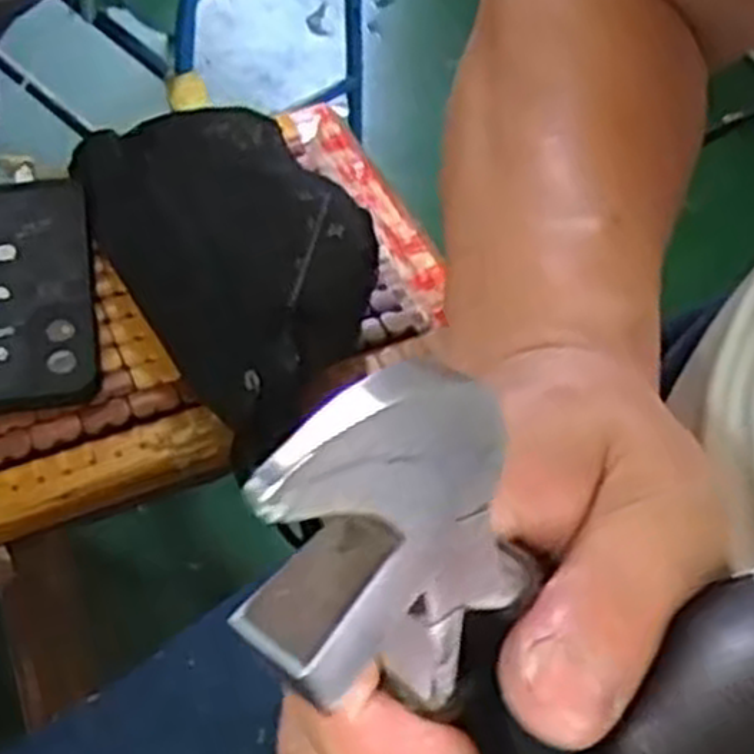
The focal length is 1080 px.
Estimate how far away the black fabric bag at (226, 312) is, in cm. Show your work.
Edges: (91, 134), (281, 442)
Actual size ≈ 20.6 cm
Apparent size = √((281 - 91)² + (442 - 134)²) = 362 px
Distance from the camera = focal length · actual size / apparent size = 1080 · 20.6 / 362 = 61.5 cm
